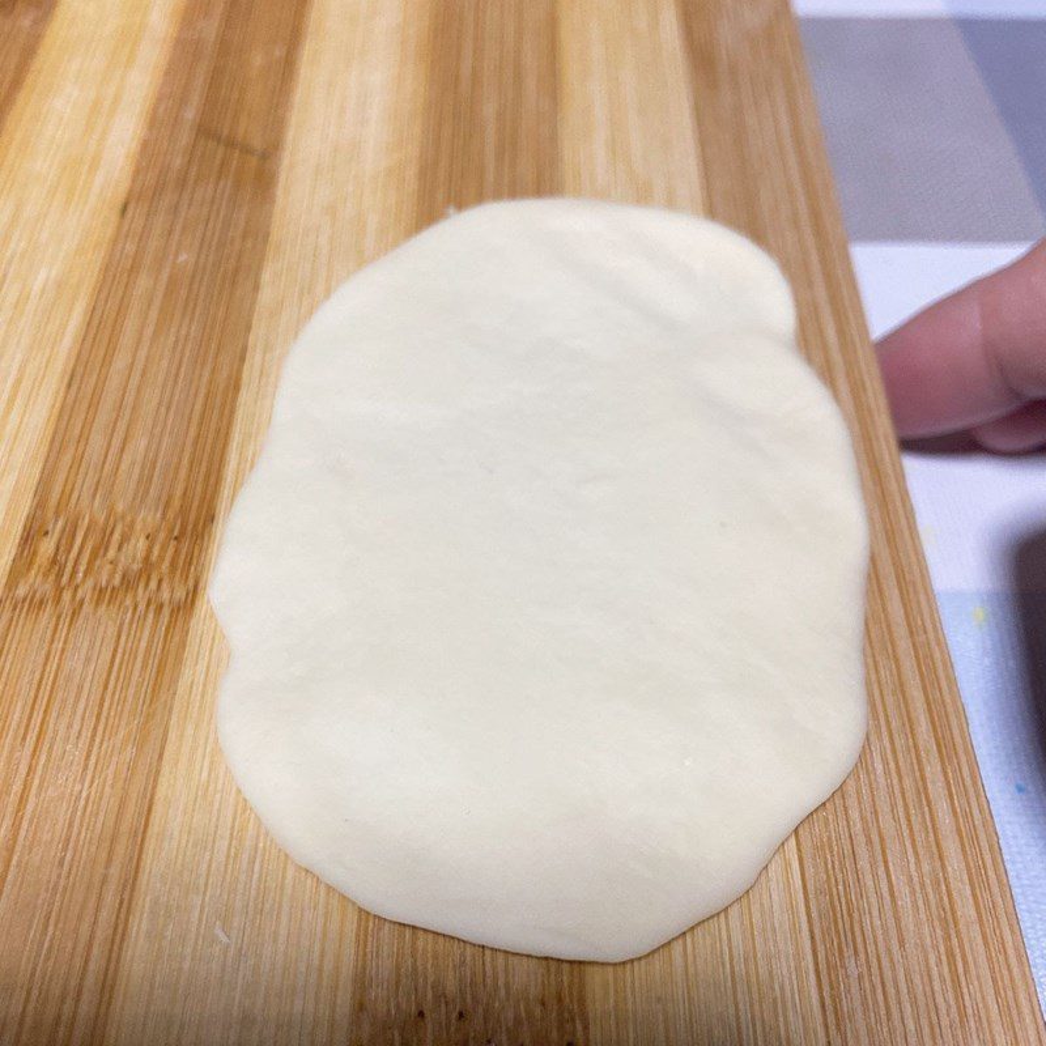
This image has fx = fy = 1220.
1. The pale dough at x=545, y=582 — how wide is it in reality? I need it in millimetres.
approximately 76 millimetres
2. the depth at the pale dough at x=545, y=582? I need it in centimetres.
approximately 14.3 centimetres
